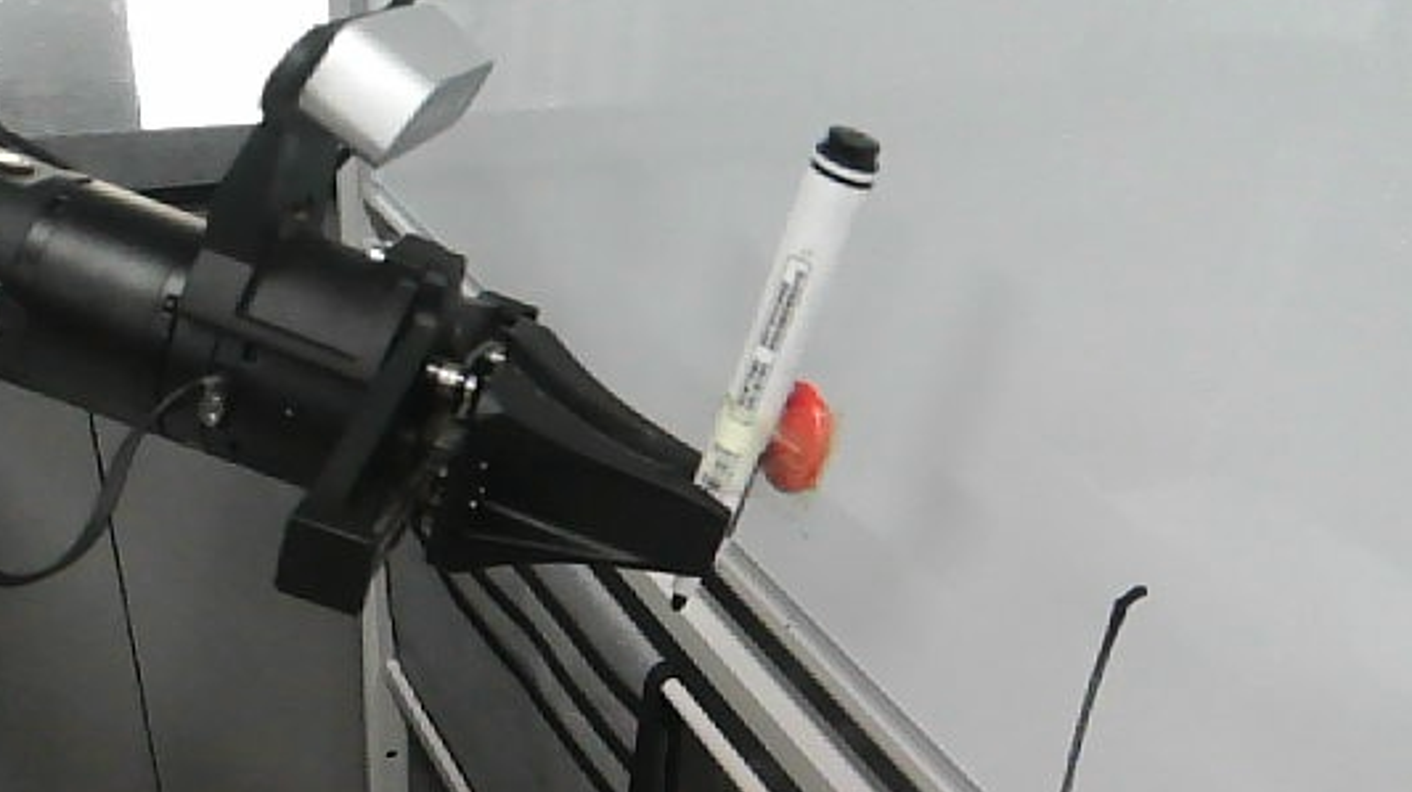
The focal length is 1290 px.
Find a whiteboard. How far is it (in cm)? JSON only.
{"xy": [1182, 324], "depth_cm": 32.4}
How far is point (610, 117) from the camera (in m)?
0.556
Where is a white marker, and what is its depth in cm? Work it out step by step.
Position in the image: (841, 173)
Opposite edges: (712, 495), (858, 131)
Span in the image = sqrt((858 - 712)**2 + (495 - 131)**2) = 392 px
True span ~ 9.3 cm
Depth = focal length * true span / span in the image = 1290 * 9.3 / 392 = 30.6 cm
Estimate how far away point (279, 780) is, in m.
1.204
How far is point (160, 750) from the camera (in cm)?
113.0
